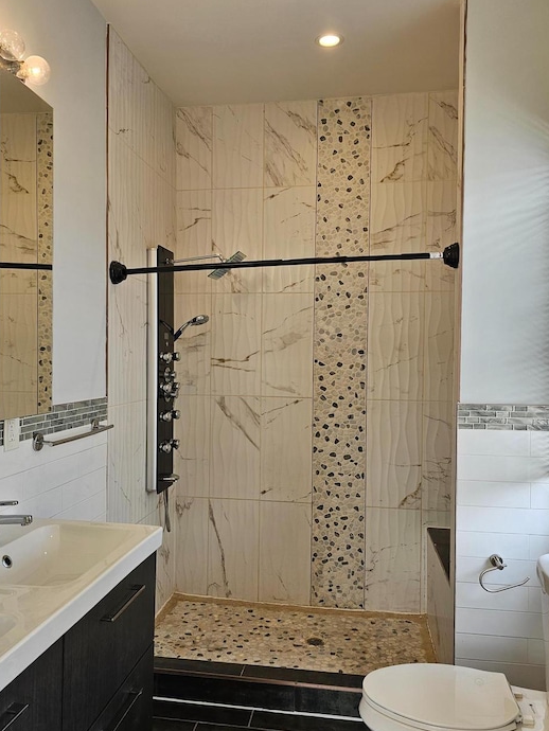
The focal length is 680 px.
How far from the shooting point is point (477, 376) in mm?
2431

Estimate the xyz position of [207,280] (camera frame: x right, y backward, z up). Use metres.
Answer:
(-0.36, -3.61, 0.45)

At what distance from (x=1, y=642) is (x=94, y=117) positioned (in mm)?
1951

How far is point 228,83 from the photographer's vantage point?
3.28 meters

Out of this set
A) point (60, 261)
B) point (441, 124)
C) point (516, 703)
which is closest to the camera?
point (516, 703)

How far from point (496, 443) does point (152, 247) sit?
1803 mm

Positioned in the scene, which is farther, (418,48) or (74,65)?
(418,48)

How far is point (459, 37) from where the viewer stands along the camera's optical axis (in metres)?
2.71

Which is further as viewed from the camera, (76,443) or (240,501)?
(240,501)

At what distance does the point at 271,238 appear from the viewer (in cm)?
357

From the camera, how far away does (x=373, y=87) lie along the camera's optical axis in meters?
3.36

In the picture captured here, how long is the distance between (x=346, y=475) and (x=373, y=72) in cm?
194

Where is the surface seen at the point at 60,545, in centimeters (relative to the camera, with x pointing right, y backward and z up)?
(-62, -195, -52)

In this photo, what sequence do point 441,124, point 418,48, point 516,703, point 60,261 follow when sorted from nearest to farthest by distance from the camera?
point 516,703, point 60,261, point 418,48, point 441,124

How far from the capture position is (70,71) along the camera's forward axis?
235 centimetres

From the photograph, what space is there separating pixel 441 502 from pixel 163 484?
4.57 feet

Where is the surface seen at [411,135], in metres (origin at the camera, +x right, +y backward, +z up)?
(0.69, -3.46, 1.15)

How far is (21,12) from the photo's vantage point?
2045 millimetres

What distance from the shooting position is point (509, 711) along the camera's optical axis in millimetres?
1830

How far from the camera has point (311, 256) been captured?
3562 mm

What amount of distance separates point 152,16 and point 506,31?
4.27 feet

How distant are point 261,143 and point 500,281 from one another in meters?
1.68

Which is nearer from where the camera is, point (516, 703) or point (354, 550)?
point (516, 703)
